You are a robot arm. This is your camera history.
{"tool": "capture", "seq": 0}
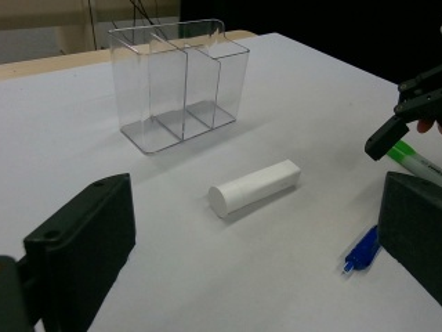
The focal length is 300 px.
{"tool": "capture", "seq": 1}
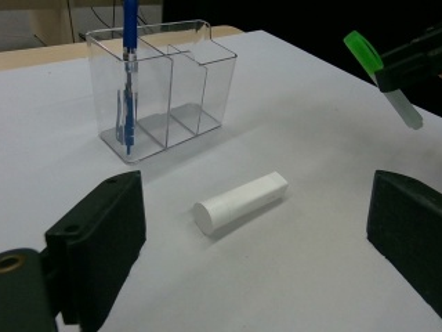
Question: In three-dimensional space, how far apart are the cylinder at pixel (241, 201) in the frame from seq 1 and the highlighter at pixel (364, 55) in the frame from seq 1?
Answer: Approx. 0.18 meters

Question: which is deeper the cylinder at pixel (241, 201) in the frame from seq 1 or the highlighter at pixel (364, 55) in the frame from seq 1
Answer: The highlighter

